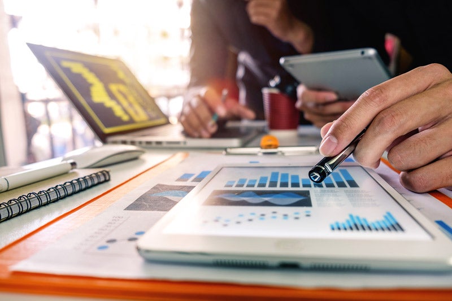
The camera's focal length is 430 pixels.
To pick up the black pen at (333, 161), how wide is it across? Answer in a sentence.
I'd say 1.0 cm.
